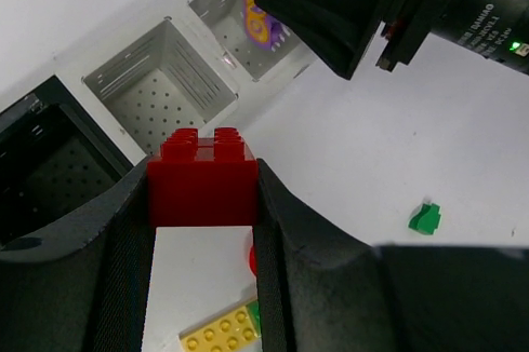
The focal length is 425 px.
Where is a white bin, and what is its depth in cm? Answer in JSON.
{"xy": [161, 81], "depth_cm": 39.6}
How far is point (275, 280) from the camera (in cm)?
7.8
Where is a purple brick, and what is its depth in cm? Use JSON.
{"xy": [253, 25], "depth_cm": 29.5}
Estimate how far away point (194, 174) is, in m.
0.12
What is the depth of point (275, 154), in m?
0.43
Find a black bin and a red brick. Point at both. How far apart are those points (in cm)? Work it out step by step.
Black bin: at (30, 170), depth ≈ 35.4 cm
Red brick: at (204, 174), depth ≈ 12.1 cm
Offset in the image plane ≈ 15.8 cm
Depth offset = 35.4 - 12.1 = 23.3 cm
Distance = sqrt(offset in the image plane^2 + depth offset^2) = sqrt(15.8^2 + 23.3^2) = 28.2 cm
